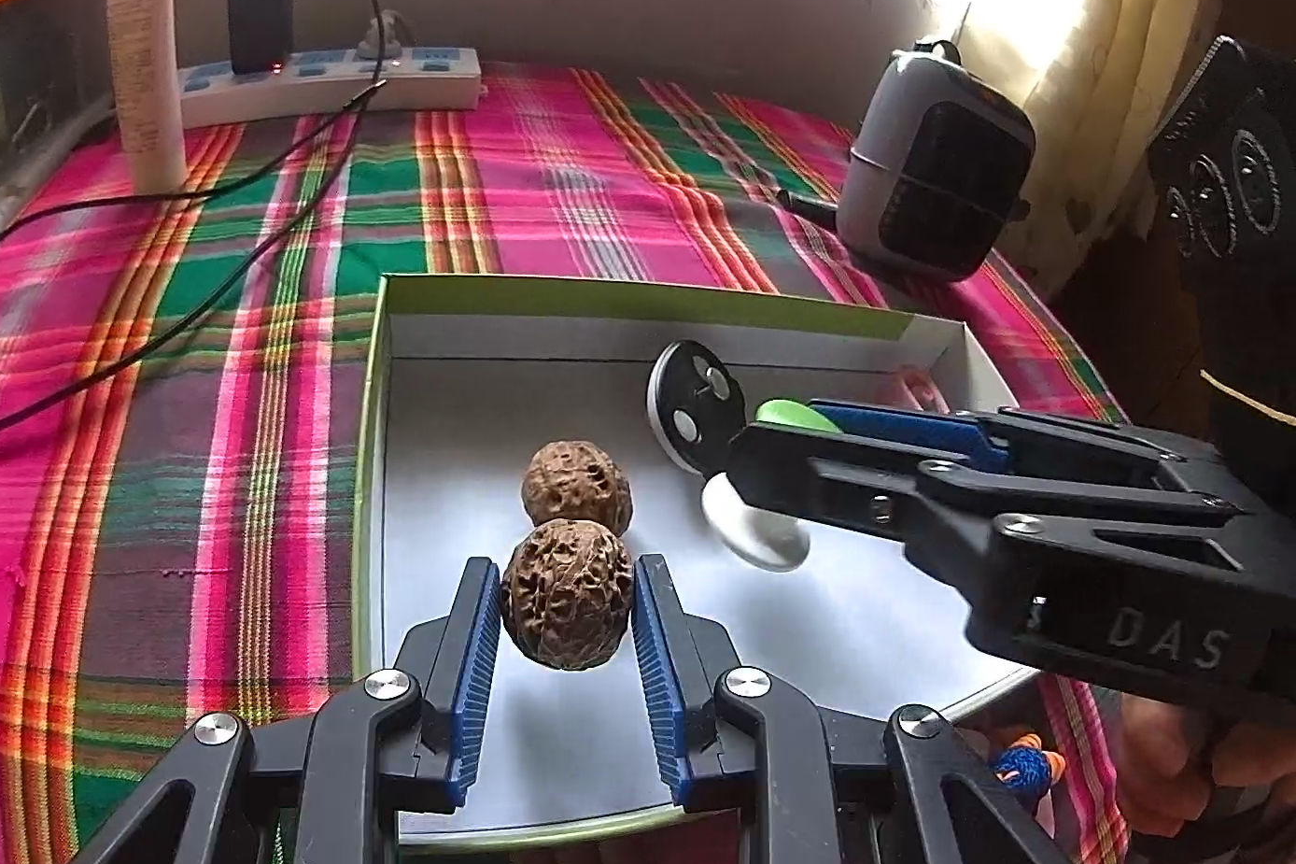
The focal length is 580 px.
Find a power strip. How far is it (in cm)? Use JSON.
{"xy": [431, 76], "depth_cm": 30.8}
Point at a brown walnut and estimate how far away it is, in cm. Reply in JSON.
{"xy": [566, 602], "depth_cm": 10.5}
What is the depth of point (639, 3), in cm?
43.0
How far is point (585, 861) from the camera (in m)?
0.104
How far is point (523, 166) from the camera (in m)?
0.285
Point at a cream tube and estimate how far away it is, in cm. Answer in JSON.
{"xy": [146, 143], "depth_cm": 20.5}
